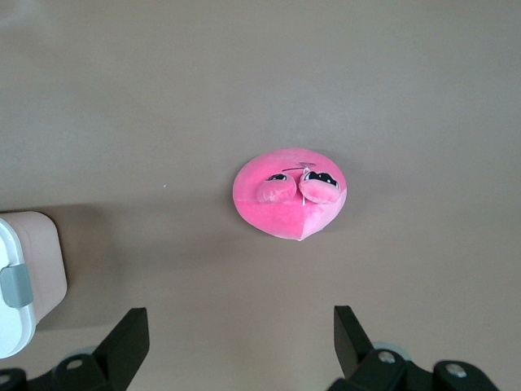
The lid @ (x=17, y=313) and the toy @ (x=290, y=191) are 459 millimeters apart.
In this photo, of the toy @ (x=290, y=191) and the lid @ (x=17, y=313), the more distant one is the lid.
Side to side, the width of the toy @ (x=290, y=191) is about 173 millimeters.
